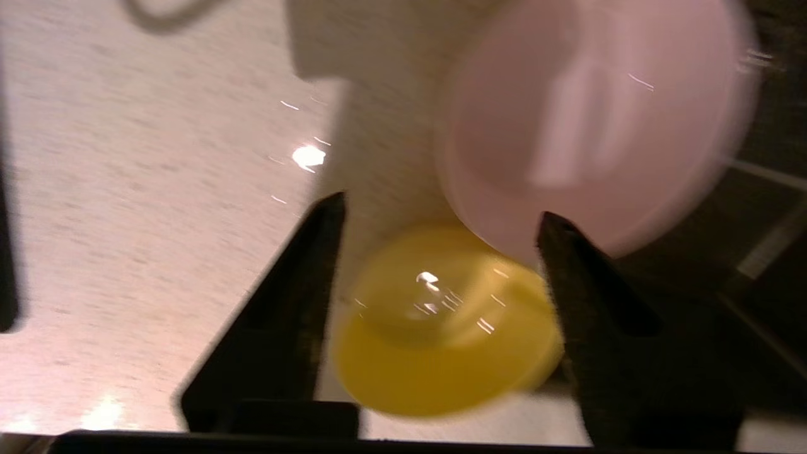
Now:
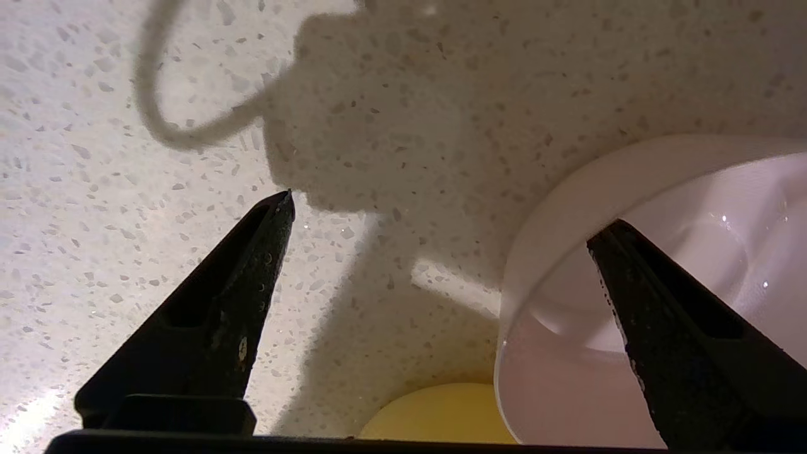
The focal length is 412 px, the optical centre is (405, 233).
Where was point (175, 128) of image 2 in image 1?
[154, 29]
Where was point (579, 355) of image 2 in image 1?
[491, 183]
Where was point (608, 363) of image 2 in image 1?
[512, 186]
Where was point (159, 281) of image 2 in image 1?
[154, 170]
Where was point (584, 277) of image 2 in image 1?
[484, 119]
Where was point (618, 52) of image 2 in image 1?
out of view
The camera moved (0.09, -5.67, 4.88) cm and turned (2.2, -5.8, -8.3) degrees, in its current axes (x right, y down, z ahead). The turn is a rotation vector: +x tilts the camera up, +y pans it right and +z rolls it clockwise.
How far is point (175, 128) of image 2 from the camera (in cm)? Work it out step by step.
Same point in image 1: (154, 29)
Lens distortion: small
With the camera's turn undone = (154, 29) rotated by (-2.2, 5.8, 8.3) degrees = (240, 29)
Parallax in y = 29 - 128 = -99 px
Pixels from centre = 29 - 233 = -204 px
Depth = (focal length * move down - pixels from centre * move ahead) / parallax = (412 * (-5.67) - (-204) * 4.88) / (-99) = (-2336.04 - (-995.52)) / (-99) = -1340.52 / (-99) = 13.5 cm
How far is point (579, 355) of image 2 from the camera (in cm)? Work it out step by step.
Same point in image 1: (491, 183)
Lens distortion: small
With the camera's turn undone = (491, 183) rotated by (-2.2, 5.8, 8.3) degrees = (541, 214)
Parallax in y = 214 - 355 = -141 px
Pixels from centre = 214 - 233 = -19 px
Depth = (focal length * move down - pixels from centre * move ahead) / parallax = (412 * (-5.67) - (-19) * 4.88) / (-141) = (-2336.04 - (-92.72)) / (-141) = -2243.32 / (-141) = 15.9 cm
